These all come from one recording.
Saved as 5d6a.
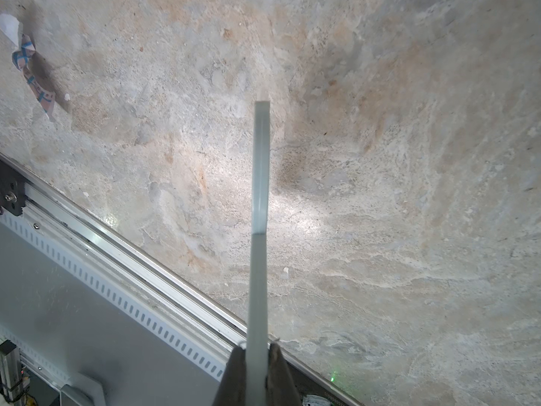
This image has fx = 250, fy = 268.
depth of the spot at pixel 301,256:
27 centimeters
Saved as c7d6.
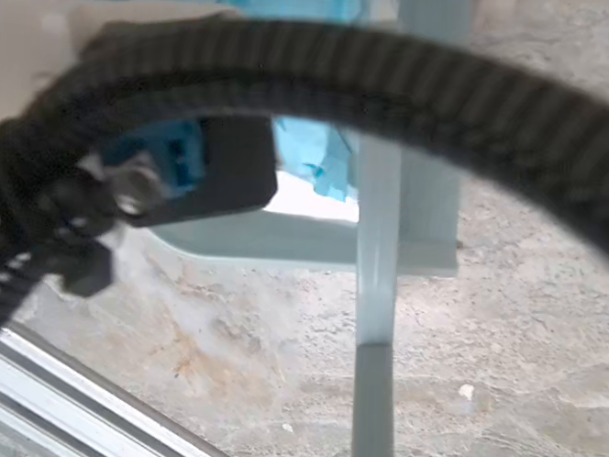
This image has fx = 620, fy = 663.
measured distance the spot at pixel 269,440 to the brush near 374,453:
20 centimeters
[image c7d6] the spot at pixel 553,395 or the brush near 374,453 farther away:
The spot at pixel 553,395
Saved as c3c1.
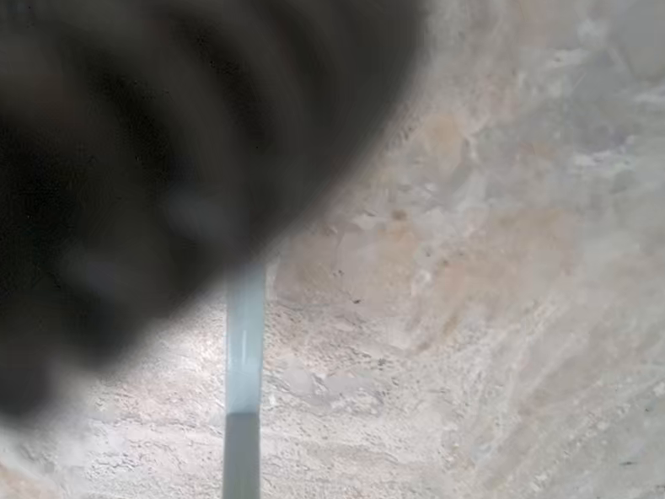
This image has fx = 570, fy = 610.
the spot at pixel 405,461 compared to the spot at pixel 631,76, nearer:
The spot at pixel 631,76
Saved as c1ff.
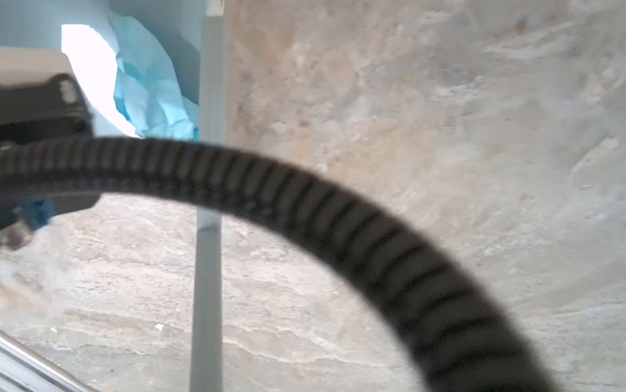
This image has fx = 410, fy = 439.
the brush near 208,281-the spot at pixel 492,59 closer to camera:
The brush near 208,281
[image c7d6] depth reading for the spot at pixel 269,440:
28 centimeters
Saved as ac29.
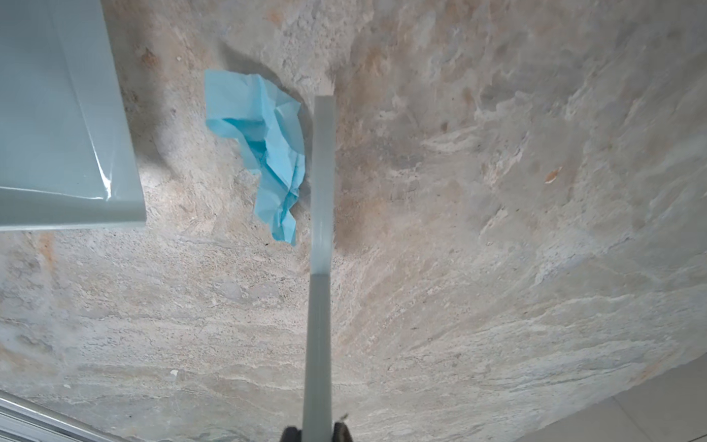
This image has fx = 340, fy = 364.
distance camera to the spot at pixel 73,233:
18 centimeters
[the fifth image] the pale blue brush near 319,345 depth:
9 centimeters
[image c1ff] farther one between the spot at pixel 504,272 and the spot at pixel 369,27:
The spot at pixel 504,272
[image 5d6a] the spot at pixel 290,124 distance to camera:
22 centimeters
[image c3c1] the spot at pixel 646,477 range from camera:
28 centimeters
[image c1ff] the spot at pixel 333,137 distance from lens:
22 centimeters
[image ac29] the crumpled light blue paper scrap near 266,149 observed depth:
18 centimeters
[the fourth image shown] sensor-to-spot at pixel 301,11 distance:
18 centimeters
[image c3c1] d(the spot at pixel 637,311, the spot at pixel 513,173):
8 centimeters
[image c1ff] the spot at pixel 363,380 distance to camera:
33 centimeters
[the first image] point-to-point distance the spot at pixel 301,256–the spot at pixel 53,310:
49 centimeters
